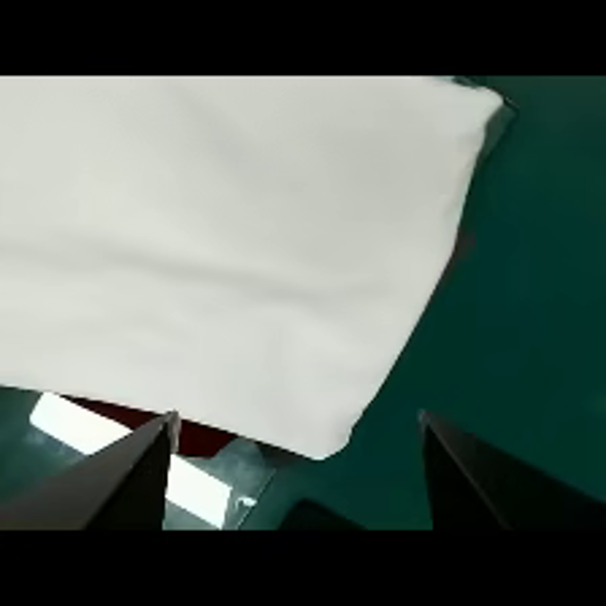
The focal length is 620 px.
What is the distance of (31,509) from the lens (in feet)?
0.36

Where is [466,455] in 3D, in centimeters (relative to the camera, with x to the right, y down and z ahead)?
(4.6, 2.7, 14.1)

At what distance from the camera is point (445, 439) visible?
0.505ft

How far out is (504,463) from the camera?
0.13m

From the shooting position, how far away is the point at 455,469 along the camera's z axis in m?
0.14

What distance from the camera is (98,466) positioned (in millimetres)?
129

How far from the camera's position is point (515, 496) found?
0.12m

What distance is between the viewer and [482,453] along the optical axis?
141mm

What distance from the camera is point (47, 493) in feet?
0.38

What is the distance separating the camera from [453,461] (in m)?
0.15

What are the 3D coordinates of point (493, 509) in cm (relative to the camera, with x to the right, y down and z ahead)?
(4.6, 3.4, 12.3)

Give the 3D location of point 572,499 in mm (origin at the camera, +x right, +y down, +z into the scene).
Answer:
(58, 31, 118)
